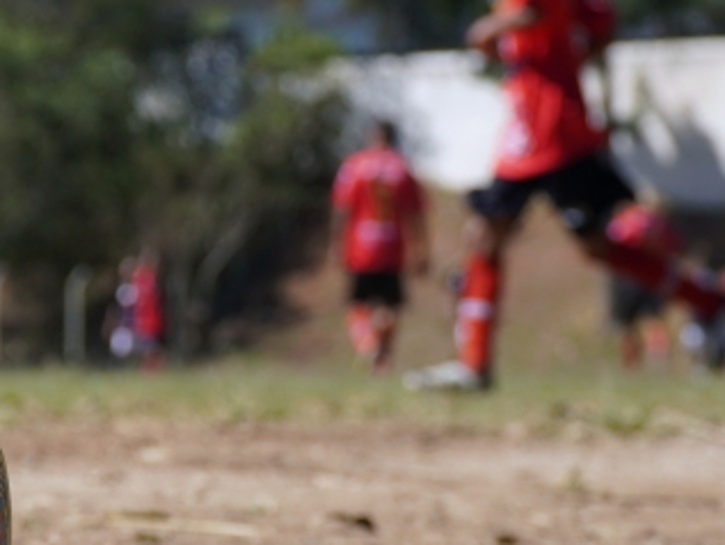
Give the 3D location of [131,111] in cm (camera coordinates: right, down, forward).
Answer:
(-475, -332, 3686)

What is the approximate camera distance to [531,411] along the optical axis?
962cm

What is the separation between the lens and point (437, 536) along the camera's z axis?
5625 millimetres

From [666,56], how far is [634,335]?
18444mm

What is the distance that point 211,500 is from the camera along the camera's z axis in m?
6.10

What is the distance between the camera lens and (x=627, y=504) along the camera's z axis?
6.54 m

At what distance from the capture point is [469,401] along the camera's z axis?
1010cm

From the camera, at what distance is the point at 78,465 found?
7040 millimetres

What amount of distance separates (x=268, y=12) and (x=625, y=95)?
22.1 metres

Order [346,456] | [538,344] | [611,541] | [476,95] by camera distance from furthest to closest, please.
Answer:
[476,95] → [538,344] → [346,456] → [611,541]

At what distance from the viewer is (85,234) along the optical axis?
3554 centimetres

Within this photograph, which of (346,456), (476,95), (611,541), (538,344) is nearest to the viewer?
(611,541)

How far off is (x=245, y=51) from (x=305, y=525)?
125 ft

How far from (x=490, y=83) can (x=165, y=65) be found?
7600 mm

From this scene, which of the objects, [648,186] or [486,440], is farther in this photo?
[648,186]

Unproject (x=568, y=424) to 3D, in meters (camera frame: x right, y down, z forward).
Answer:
(1.02, 0.76, 9.03)

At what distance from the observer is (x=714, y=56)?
39.5 m

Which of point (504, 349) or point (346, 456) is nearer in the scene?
point (346, 456)

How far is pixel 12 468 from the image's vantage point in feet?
22.7

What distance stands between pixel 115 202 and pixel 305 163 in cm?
639

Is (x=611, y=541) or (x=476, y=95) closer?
(x=611, y=541)

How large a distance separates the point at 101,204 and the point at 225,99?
7212 millimetres

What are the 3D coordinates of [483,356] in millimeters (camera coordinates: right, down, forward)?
(695, 483, 10472)
